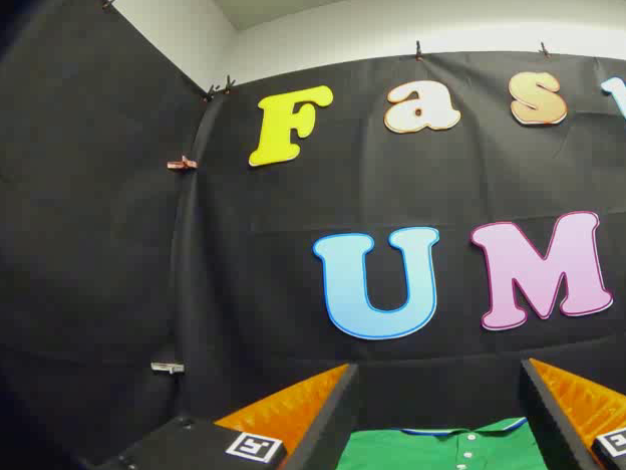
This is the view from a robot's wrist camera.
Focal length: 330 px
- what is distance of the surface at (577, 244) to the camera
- 67.3 cm
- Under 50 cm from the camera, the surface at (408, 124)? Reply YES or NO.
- NO
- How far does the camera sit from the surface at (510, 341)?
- 68.8 cm
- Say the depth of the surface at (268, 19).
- 193.1 cm
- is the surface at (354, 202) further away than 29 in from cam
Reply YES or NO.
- YES
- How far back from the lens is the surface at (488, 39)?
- 114.1 cm
